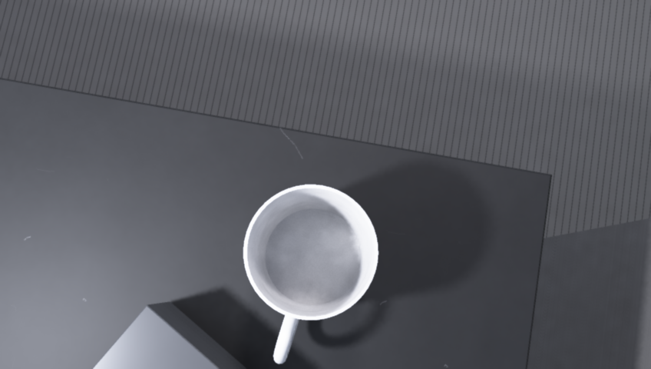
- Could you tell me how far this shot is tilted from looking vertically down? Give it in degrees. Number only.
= 8
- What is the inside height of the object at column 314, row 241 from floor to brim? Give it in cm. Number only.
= 10
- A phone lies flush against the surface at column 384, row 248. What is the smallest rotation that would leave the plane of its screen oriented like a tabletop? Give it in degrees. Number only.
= 0
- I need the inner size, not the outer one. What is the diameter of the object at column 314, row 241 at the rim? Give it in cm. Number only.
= 10
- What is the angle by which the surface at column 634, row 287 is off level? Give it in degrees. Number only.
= 90
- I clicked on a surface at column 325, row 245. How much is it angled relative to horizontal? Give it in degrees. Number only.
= 0
